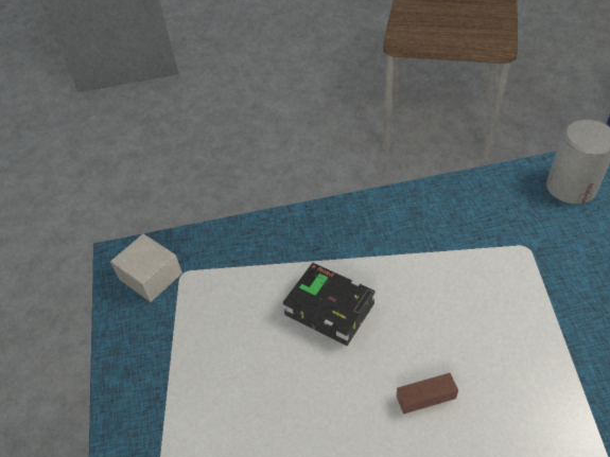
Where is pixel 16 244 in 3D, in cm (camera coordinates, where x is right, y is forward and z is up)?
(-105.1, 220.5, -5.8)

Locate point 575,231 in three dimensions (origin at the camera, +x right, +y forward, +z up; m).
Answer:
(0.398, 0.902, -0.005)

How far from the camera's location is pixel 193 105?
2.674 metres

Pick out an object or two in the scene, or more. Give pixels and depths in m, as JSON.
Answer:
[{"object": "block", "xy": [427, 392], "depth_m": 0.726}, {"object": "box", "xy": [329, 303], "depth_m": 0.804}]

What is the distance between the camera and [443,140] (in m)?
2.421

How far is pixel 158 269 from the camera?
848mm

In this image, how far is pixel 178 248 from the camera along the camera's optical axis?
92.9 cm

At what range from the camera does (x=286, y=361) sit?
0.791 metres

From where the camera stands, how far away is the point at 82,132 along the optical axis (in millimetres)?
2604

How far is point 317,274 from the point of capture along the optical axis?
837 mm

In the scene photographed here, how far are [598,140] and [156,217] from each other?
1686 mm

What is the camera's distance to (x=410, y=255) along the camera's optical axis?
891mm

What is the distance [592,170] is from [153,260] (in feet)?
2.095

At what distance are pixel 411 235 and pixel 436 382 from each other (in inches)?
9.93

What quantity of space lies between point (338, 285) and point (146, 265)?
10.66 inches
